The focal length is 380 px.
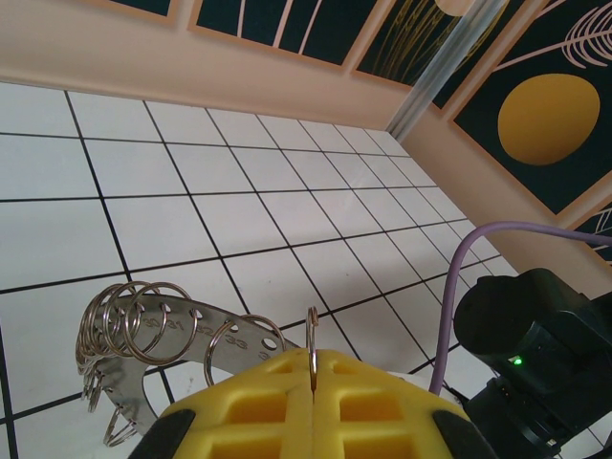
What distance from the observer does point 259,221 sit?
0.493 meters

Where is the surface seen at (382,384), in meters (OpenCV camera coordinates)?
(0.015, 0.030, 0.073)

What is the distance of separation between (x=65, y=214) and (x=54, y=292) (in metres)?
0.090

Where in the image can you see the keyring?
(311,330)

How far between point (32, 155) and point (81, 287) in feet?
0.573

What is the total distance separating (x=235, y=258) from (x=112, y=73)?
33.9 centimetres

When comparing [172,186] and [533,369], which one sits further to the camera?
[172,186]

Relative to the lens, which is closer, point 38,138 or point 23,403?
point 23,403

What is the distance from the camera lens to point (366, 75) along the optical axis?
31.56 inches

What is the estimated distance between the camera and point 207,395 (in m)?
0.069

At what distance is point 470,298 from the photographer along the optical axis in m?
0.267

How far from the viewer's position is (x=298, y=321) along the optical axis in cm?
41.1

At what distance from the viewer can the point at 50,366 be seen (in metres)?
0.275

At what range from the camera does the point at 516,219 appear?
79.4cm

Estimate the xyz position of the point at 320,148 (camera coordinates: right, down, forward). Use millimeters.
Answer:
(31, -156, 711)

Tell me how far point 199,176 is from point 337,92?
0.423 meters

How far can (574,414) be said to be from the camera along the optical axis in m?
0.248

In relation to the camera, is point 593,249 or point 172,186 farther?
point 593,249
